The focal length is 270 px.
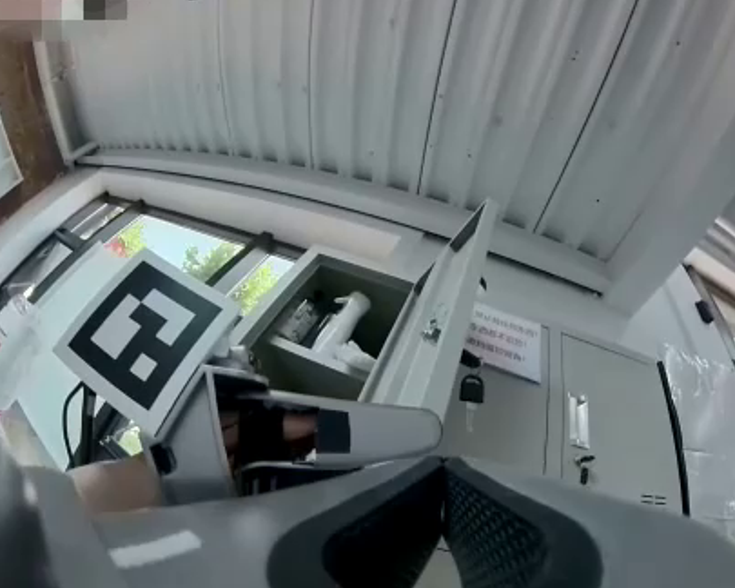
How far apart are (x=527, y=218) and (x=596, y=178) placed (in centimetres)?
42.4

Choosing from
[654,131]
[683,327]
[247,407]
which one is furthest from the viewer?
[683,327]

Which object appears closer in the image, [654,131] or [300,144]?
[654,131]

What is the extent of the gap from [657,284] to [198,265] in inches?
107.83

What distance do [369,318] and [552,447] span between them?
0.516 meters

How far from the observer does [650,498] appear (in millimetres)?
220

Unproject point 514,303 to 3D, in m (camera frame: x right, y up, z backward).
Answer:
(0.671, -0.036, -1.140)

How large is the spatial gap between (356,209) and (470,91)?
84.4 cm

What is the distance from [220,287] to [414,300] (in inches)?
53.46

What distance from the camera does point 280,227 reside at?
177.7 cm

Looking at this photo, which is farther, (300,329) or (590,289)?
(590,289)

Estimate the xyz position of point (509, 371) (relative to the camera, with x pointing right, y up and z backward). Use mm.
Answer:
(241, -133, -417)

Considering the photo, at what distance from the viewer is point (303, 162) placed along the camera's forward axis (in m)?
1.746

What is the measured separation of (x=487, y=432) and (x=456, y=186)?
4.500 feet

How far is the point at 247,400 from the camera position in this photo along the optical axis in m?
0.130

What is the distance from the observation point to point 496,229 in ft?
4.418

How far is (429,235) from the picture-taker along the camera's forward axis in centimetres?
147.9

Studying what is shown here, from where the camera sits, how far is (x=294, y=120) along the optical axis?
1581 millimetres

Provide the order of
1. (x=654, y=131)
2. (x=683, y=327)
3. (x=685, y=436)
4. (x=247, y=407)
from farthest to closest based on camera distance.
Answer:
(x=683, y=327) > (x=654, y=131) > (x=685, y=436) > (x=247, y=407)

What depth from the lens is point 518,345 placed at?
45.6 centimetres

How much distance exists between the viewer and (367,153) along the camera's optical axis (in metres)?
1.551

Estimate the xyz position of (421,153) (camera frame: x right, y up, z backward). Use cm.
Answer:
(25.8, 75.7, -138.9)

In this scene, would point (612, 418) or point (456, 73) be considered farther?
point (456, 73)
